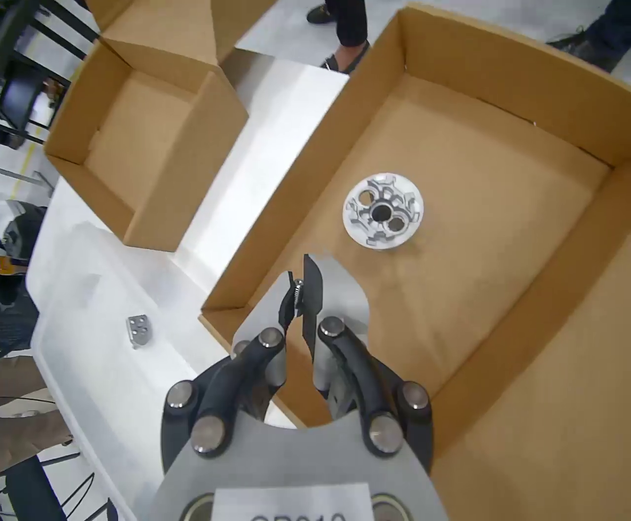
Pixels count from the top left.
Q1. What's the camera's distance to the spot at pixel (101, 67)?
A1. approx. 354 millimetres

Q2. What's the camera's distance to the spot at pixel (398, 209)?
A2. approx. 175 millimetres

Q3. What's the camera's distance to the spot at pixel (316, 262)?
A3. approx. 110 millimetres

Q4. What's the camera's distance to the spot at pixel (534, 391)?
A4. approx. 132 millimetres

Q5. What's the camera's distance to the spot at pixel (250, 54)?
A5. approx. 303 millimetres

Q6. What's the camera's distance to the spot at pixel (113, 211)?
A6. approx. 319 millimetres

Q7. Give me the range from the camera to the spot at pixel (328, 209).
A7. approx. 250 millimetres

